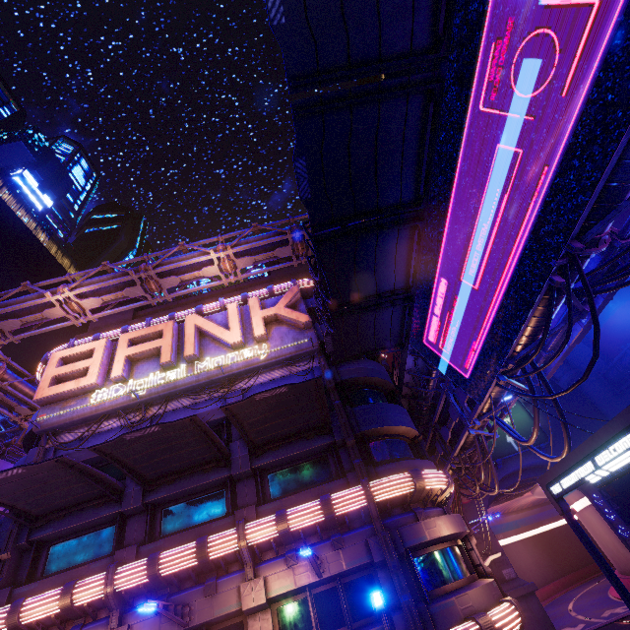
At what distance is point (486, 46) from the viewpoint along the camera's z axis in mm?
7211

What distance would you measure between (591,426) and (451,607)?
34439 mm

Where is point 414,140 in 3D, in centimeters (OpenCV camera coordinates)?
(316, -553, 998)

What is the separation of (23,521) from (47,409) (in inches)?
216

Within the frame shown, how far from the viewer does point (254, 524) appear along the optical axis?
40.5ft

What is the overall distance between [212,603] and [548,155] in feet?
57.2

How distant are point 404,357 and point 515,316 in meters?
8.86

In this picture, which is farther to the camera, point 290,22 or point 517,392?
point 517,392

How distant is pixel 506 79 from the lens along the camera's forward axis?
23.6 ft

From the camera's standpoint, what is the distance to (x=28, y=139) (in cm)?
7875

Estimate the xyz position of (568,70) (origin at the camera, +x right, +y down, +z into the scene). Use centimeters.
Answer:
(502, -484, 623)

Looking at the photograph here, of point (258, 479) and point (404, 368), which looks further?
point (404, 368)

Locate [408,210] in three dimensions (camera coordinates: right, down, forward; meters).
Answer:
(3.33, -3.75, 11.27)

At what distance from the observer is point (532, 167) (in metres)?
7.62

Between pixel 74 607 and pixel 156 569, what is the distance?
10.3 feet

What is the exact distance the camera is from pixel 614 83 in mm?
5785

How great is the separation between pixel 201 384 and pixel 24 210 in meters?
81.0

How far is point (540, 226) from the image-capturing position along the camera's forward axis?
8.10 m

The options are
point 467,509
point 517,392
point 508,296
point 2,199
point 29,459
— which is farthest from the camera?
point 2,199

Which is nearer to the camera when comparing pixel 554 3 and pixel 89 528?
pixel 554 3

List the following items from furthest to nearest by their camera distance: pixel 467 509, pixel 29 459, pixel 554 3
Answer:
1. pixel 467 509
2. pixel 29 459
3. pixel 554 3

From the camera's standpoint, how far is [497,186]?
28.1 feet

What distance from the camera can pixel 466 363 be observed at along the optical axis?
13359 millimetres
